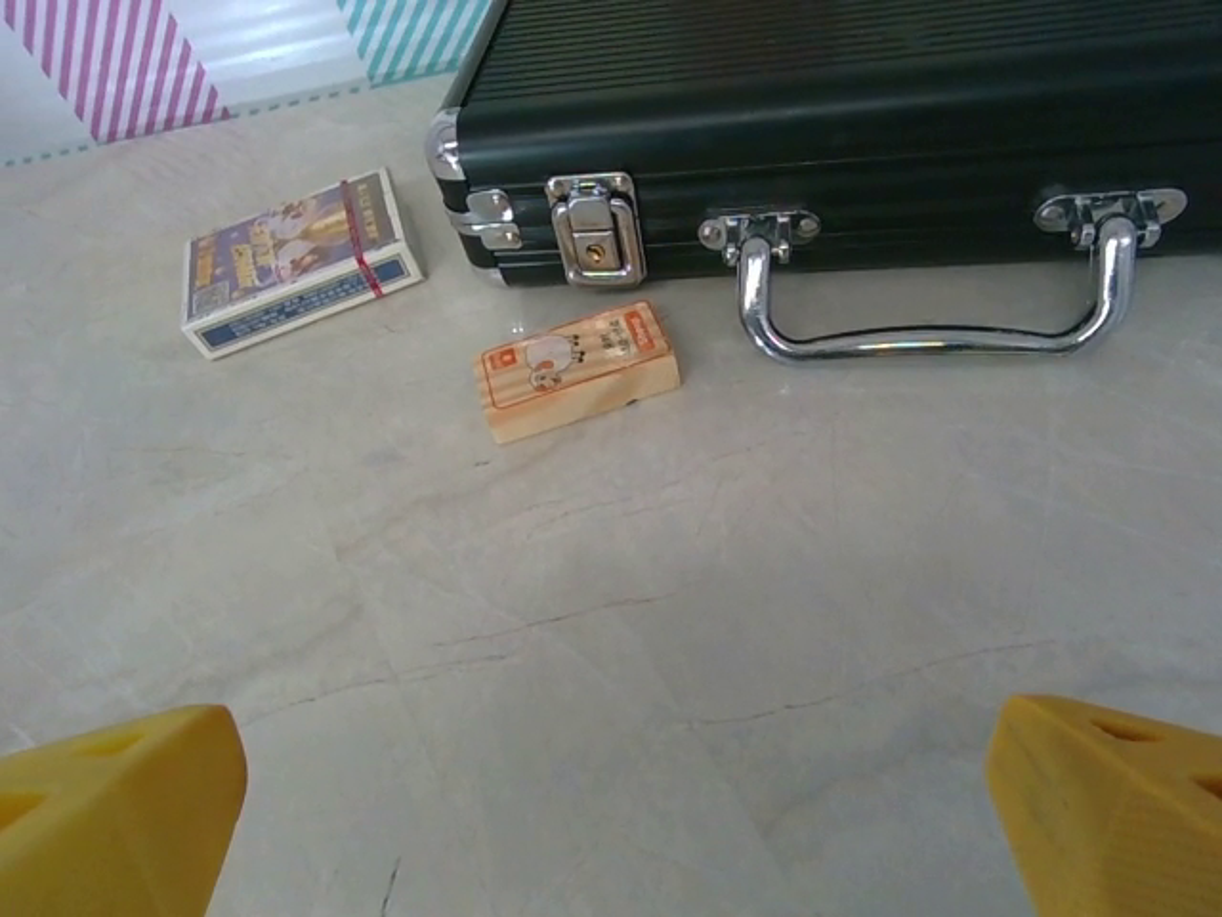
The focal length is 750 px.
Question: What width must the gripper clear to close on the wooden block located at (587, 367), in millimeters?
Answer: The wooden block located at (587, 367): about 30 mm.

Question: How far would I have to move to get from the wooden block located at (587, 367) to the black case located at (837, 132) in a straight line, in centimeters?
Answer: Best guess: 9.4 cm.

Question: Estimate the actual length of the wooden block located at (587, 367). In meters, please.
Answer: About 0.059 m, I think.

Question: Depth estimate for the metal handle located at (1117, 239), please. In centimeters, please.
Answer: It's about 20.4 cm away.

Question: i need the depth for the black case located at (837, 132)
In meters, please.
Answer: Around 0.200 m.

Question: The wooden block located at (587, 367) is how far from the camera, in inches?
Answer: Its depth is about 8.9 in.

